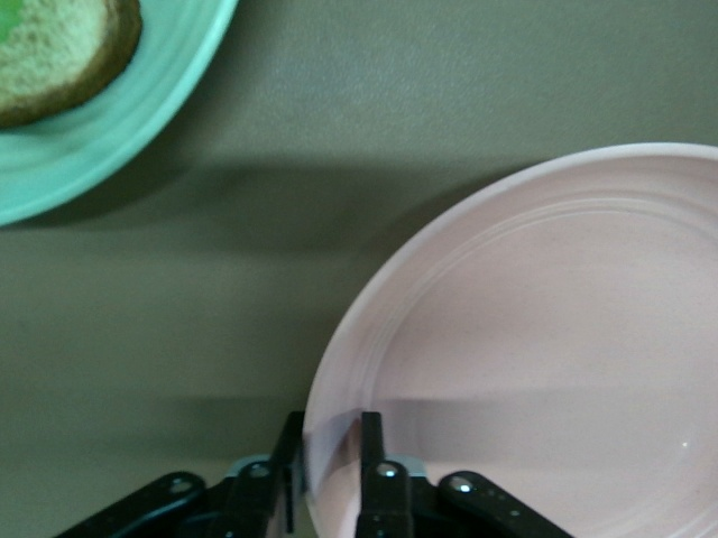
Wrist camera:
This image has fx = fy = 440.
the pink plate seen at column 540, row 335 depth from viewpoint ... 0.149 meters
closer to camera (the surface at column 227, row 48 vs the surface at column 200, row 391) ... the surface at column 227, row 48
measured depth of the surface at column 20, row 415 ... 0.159 meters
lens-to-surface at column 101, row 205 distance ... 0.139 meters
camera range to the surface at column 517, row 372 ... 0.153 meters
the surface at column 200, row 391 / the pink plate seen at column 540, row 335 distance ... 0.123 meters
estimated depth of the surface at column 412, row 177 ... 0.140 meters
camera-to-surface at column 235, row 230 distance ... 0.143 meters
